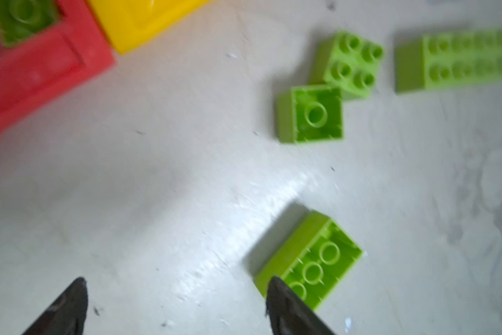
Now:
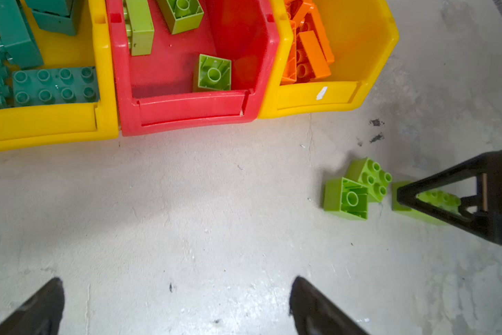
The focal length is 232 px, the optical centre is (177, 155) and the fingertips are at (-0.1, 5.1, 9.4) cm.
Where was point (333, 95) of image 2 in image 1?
out of view
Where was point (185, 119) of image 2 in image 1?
out of view
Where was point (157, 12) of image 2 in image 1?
out of view
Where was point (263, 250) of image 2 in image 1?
[203, 227]
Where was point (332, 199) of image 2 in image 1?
[285, 125]
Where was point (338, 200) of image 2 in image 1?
[291, 125]
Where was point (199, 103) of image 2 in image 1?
out of view
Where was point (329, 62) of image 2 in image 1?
out of view
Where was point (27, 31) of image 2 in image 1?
out of view
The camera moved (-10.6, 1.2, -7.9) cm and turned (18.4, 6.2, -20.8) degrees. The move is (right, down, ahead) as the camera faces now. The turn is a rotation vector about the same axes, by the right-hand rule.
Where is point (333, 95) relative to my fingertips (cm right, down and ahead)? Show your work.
Same point in image 1: out of view, so can't triangulate
Depth: about 22.2 cm
Right of the camera: about 15.0 cm
Down from the camera: about -5.4 cm
From the fingertips = (right, down, depth) - fingertips = (15.0, -5.4, 22.2) - (-0.1, 5.1, 9.4) = (15.1, -10.5, 12.8) cm
Between the fingers? no
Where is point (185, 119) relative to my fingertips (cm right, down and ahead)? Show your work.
Same point in image 1: out of view, so can't triangulate
Depth: about 19.0 cm
Right of the camera: about 0.6 cm
Down from the camera: about -2.7 cm
From the fingertips = (right, down, depth) - fingertips = (0.6, -2.7, 19.0) - (-0.1, 5.1, 9.4) = (0.7, -7.8, 9.6) cm
Between the fingers? no
